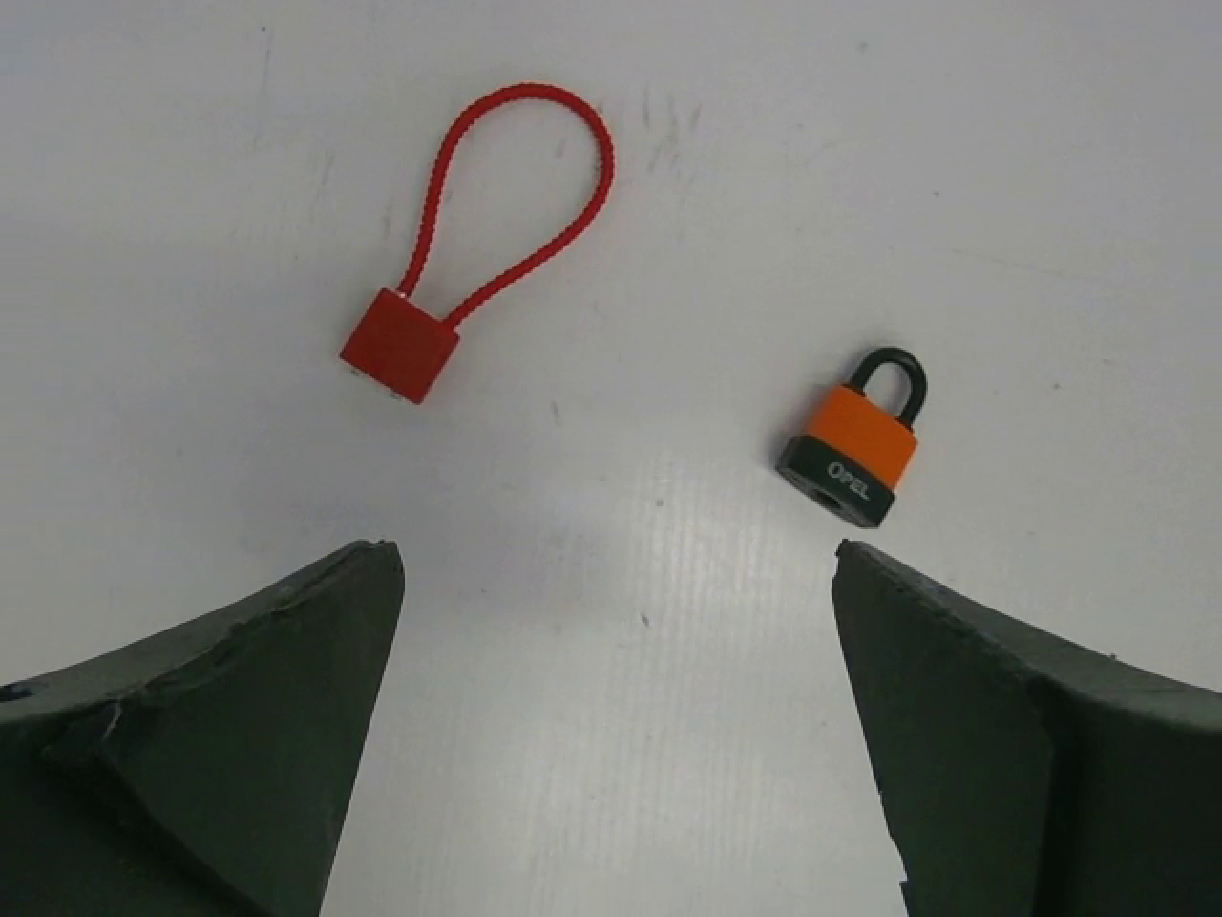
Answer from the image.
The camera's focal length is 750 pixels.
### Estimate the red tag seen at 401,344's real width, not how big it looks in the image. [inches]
1.3in

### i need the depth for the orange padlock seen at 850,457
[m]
0.288m

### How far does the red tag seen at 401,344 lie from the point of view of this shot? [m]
0.268m

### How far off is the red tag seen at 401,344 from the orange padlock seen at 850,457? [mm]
173mm

